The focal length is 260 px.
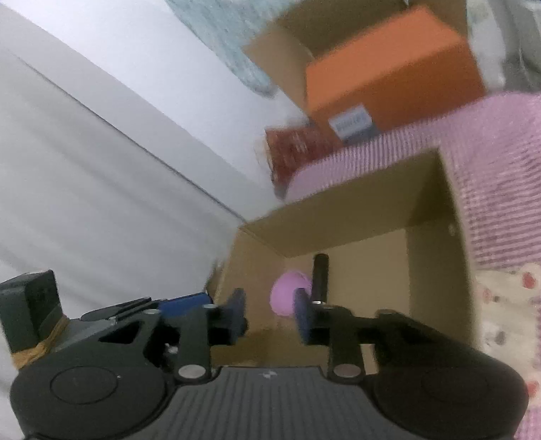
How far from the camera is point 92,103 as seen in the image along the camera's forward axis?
2.826 feet

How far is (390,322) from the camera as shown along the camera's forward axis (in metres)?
0.079

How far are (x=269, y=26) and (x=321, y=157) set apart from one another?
0.541 meters

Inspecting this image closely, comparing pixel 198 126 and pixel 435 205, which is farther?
pixel 198 126

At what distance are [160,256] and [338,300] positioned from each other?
97.0 cm

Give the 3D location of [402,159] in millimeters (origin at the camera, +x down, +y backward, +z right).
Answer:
(-58, -228, 125)

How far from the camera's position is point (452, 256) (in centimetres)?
23.6

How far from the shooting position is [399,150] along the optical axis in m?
0.375

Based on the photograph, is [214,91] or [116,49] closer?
[116,49]

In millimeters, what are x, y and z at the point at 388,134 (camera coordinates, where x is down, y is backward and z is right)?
(-147, -408, 200)

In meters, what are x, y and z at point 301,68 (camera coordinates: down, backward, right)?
(-0.417, -0.647, 0.083)

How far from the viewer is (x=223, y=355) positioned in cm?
29.9

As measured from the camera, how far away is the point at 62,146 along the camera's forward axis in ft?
2.711

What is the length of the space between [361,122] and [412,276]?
1.322 feet

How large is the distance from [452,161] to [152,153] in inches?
43.66

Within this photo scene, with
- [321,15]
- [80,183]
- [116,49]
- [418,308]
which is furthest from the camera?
[80,183]

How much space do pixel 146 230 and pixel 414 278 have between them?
1.067m

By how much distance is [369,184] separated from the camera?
0.266 metres

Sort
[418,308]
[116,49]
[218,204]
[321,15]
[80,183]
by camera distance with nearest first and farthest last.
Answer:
[418,308]
[321,15]
[116,49]
[80,183]
[218,204]

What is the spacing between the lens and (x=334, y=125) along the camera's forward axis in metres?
0.574

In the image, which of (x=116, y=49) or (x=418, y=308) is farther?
(x=116, y=49)

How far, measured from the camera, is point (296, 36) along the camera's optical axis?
72.6 cm

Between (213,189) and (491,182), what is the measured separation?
1.097m
